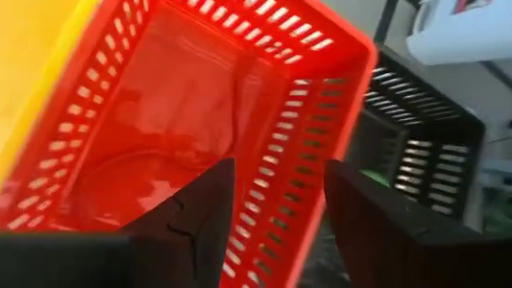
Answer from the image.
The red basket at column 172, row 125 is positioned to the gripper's left.
